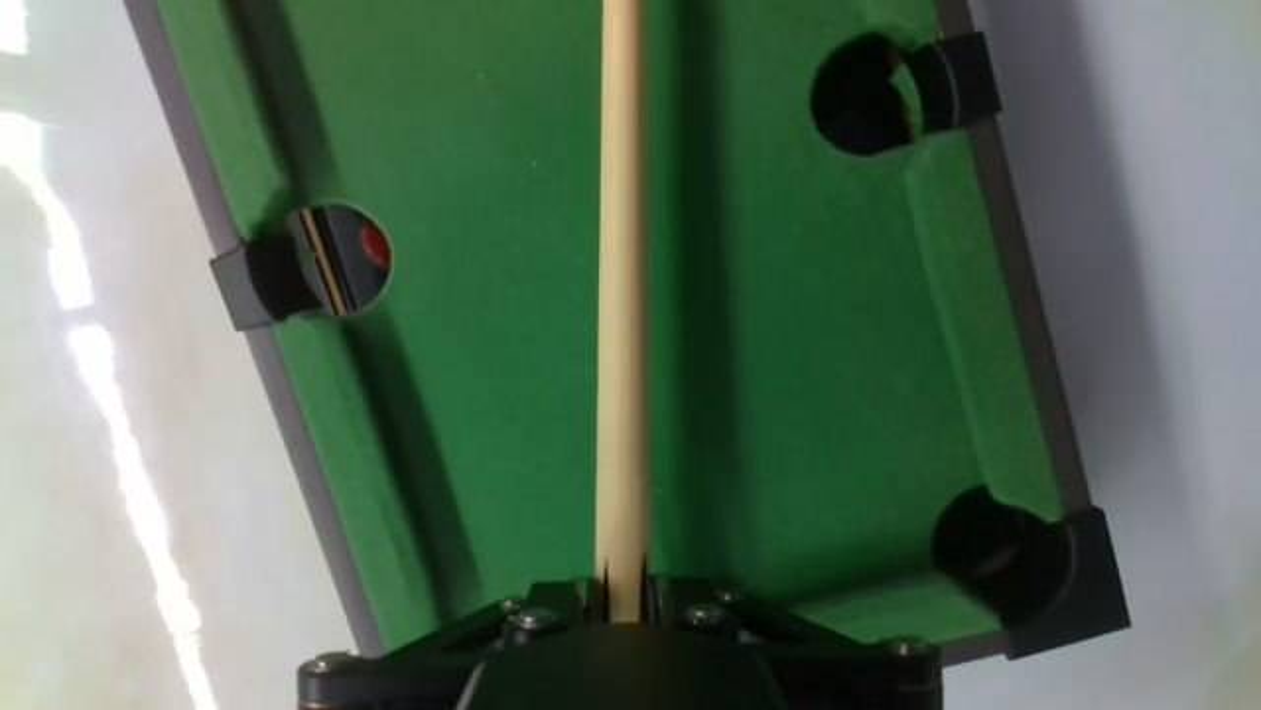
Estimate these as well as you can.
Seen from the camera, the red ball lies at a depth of 11.3 in.
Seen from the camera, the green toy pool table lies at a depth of 11.0 in.
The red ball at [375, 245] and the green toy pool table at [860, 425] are 6.5 in apart.
